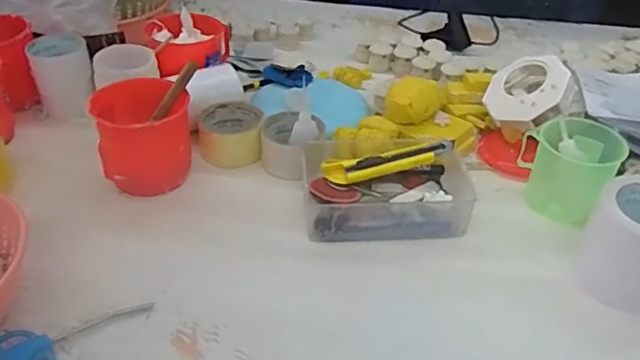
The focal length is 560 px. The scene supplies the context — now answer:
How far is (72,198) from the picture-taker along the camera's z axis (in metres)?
0.715

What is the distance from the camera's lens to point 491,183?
2.501ft

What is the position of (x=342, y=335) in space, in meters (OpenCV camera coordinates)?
(0.022, 0.151, 0.549)

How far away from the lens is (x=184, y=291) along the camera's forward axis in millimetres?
589

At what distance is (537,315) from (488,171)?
0.785 ft

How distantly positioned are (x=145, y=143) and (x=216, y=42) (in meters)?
0.251

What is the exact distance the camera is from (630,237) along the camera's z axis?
574 millimetres

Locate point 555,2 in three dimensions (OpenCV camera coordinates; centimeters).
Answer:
(49.9, -37.5, 119.4)

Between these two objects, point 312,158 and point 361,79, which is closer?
point 312,158

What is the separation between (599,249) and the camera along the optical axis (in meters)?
0.592

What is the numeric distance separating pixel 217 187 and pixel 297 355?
283 mm

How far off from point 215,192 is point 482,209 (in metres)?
0.338

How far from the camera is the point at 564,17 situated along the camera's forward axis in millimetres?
1222

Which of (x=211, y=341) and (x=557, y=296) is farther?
(x=557, y=296)

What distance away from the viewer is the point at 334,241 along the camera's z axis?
0.661 meters

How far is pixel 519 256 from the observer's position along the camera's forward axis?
0.653 m

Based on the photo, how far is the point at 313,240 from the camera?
25.99 inches

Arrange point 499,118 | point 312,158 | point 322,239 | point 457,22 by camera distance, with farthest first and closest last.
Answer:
1. point 457,22
2. point 499,118
3. point 312,158
4. point 322,239

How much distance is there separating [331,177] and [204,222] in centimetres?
16.9

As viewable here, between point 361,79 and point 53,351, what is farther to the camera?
point 361,79

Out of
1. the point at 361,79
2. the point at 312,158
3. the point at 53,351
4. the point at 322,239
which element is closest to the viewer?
the point at 53,351

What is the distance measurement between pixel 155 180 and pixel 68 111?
247 mm

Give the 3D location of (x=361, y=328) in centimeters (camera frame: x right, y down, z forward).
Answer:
(4.1, 14.6, 55.7)
